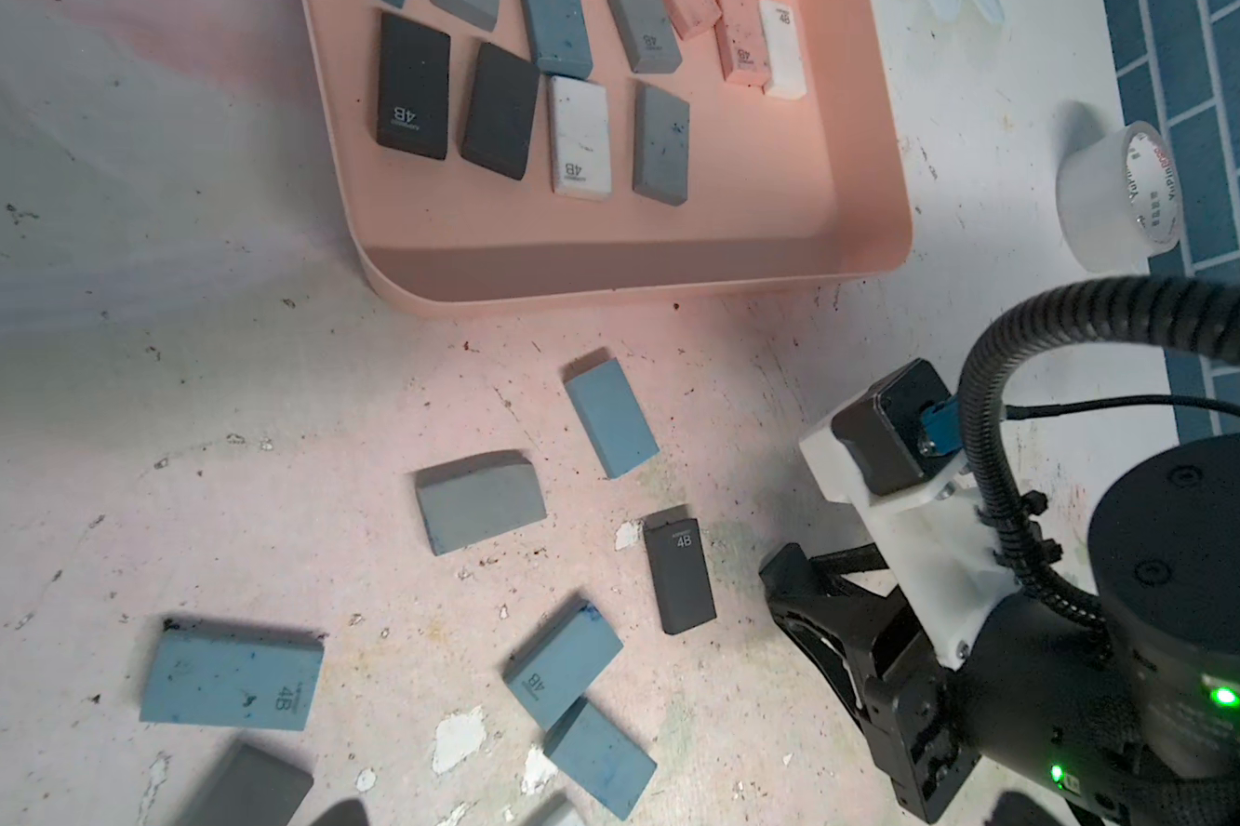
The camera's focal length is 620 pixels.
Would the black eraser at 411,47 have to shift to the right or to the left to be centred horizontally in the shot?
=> right
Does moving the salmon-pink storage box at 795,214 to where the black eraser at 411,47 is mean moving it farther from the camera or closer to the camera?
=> closer
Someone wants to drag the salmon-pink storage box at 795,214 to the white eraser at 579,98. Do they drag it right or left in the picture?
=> left
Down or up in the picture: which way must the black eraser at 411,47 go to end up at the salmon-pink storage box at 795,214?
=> down
